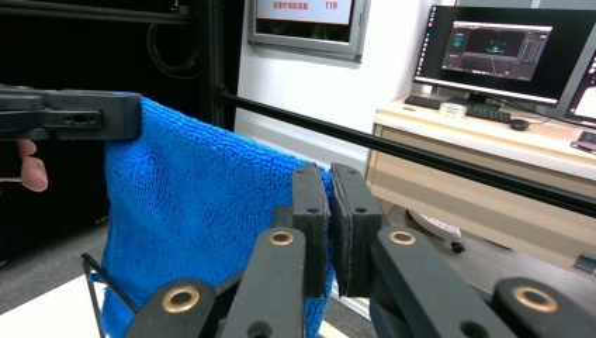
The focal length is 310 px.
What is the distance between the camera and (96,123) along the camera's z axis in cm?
15.7

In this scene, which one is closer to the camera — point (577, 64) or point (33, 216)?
point (577, 64)

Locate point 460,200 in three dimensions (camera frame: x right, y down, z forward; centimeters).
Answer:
(66.5, 13.1, 124.1)

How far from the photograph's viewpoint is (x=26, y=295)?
1186 millimetres

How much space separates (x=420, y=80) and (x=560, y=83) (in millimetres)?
552

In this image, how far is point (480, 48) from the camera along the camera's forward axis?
1357 millimetres

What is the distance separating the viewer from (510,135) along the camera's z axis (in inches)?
43.09

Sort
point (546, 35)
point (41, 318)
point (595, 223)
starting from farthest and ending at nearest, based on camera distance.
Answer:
1. point (546, 35)
2. point (595, 223)
3. point (41, 318)

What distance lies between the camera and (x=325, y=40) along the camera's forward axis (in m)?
1.318

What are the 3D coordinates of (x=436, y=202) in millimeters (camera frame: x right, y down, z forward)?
(595, 143, 1303)

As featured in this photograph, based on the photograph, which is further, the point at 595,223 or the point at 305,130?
the point at 305,130

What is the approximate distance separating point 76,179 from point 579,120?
213.9cm

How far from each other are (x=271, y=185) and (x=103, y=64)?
4.462 ft

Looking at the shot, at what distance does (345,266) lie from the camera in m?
0.083

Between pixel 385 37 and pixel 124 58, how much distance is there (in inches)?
41.65

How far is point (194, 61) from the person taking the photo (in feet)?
4.718

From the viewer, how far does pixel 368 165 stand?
4.674 ft

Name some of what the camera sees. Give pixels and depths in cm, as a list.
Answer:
- blue cloth (190, 204): 16.4 cm
